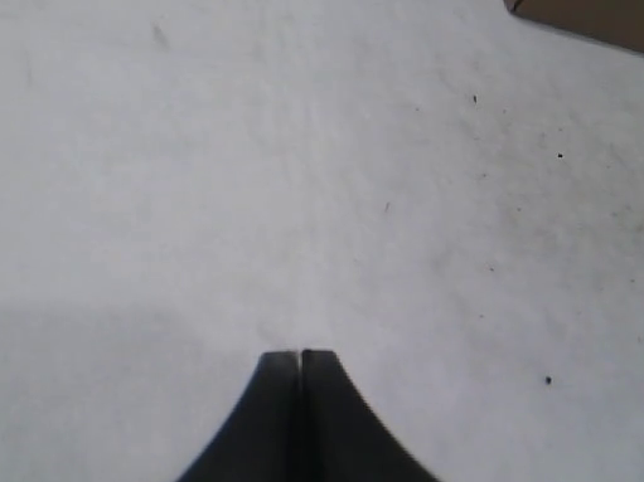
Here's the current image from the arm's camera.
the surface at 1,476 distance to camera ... 150 mm
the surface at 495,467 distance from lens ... 208 mm
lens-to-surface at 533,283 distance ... 261 mm
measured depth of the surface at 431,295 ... 236 mm
